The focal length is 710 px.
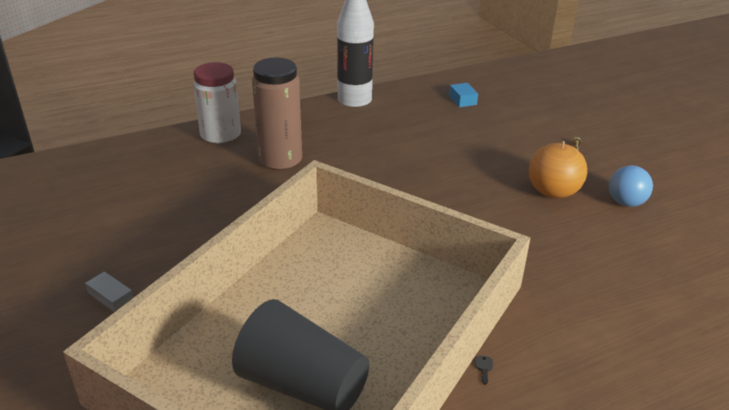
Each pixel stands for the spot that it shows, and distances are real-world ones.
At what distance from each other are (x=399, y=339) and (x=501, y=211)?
11.25 inches

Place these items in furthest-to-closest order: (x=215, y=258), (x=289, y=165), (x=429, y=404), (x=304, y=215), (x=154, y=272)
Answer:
(x=289, y=165) → (x=304, y=215) → (x=154, y=272) → (x=215, y=258) → (x=429, y=404)

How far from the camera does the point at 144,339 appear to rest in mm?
730

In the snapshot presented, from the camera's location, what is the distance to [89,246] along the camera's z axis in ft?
2.94

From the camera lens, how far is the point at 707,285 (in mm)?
856

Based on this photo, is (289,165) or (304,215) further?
(289,165)

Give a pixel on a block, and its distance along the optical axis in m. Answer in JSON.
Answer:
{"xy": [463, 94], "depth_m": 1.211}

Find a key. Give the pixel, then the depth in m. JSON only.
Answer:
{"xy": [484, 366], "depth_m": 0.740}

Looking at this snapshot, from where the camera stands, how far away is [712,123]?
3.899 feet

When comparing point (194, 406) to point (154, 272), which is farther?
point (154, 272)

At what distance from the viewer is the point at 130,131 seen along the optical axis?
2.38 metres

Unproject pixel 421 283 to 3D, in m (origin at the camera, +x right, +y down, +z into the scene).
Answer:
(0.068, 0.094, 0.844)

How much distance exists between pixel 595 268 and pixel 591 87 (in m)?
0.52

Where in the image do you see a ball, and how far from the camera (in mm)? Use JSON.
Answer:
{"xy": [630, 185], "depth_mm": 950}

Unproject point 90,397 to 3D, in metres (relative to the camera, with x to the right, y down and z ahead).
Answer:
(-0.259, 0.182, 0.671)

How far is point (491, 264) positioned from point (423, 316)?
108 mm

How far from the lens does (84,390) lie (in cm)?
67.0

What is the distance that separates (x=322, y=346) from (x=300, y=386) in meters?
0.04

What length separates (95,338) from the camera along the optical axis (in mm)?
667

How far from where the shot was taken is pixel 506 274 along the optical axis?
2.492 feet
